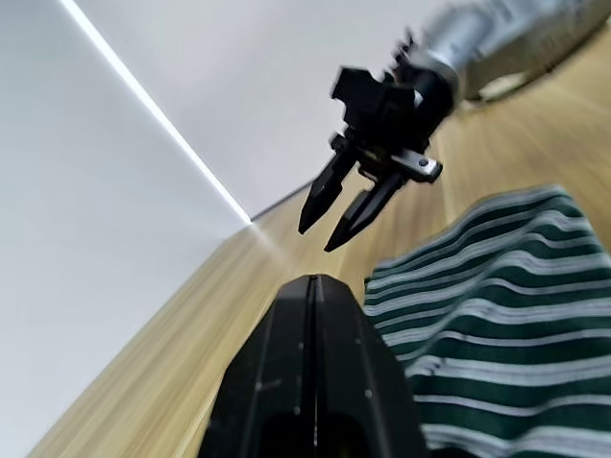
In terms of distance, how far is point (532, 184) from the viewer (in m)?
0.262

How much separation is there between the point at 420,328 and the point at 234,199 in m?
0.844

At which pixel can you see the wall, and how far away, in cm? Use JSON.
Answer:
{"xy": [112, 240], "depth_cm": 67.3}

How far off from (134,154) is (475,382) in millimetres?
877

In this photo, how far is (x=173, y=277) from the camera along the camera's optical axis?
741 millimetres

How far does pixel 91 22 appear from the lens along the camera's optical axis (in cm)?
79.7

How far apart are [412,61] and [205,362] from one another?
388mm

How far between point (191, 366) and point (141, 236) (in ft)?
1.502

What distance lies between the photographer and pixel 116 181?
72.6 cm

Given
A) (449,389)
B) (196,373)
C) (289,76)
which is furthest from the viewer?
(289,76)

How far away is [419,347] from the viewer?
0.194 m

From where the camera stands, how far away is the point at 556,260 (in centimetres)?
18.2

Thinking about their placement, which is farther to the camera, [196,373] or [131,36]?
[131,36]

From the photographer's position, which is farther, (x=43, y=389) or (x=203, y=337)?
(x=43, y=389)

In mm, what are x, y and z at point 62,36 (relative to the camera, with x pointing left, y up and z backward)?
(597, 472, -746)

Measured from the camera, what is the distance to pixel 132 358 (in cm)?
54.3

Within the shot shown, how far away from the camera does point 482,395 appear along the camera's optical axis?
14.7cm

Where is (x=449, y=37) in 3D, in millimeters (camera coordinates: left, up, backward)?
(-111, 147, -234)
